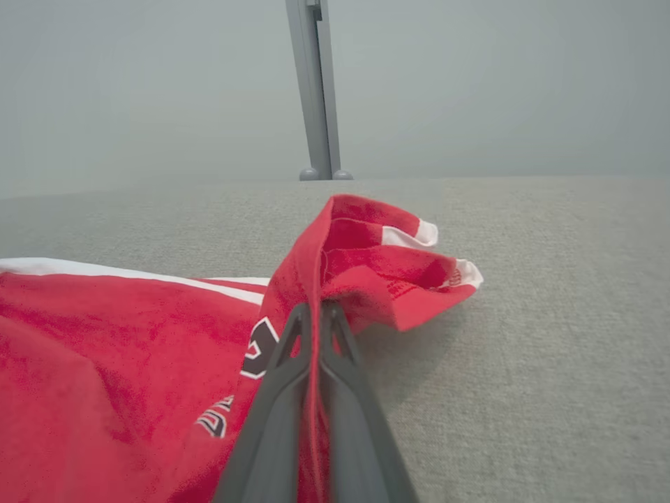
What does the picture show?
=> A gripper pinches a piece of red and white fabric above a grey surface, with a grey post behind it.
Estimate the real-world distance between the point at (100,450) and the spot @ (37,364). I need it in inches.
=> 2.9
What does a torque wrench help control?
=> How tightly a bolt or nut is fastened
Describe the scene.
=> Dark gripper jaws reach up from the bottom of the view and pinch a fold of red fabric with white trim and black-and-white markings. The fabric spreads to the left over a grey textured surface. Behind it is a plain pale backdrop with a grey upright post.
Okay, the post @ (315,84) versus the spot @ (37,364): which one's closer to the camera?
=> spot @ (37,364)
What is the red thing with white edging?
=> A piece of fabric, probably a garment
